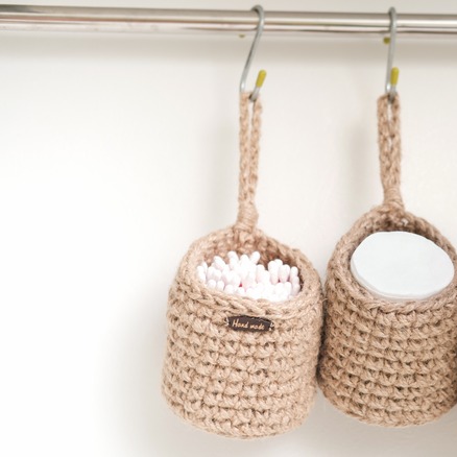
What's the straight distance from the spot at pixel (145, 93) over to the metal s-hook at pixel (251, 56), in centimetres?
About 10.5 cm apart.

What's the distance between the spot at pixel (427, 71) and the spot at pixel (173, 138), in centimetres?
Around 20.3 cm.

How far from the camera would you say the metal s-hook at pixel (251, 56) is, in centimetres?
I'd say 89.2 cm.

How far does the camera sit from the spot at pixel (452, 82), in centimetres?
Maybe 96.4 cm.

how far away is the spot at pixel (145, 93) from the camera in this shot
Answer in centimetres.
I'd estimate 94.5 cm.

Depth reading at the spot at pixel (173, 138), in centimetres?
94.5 cm.

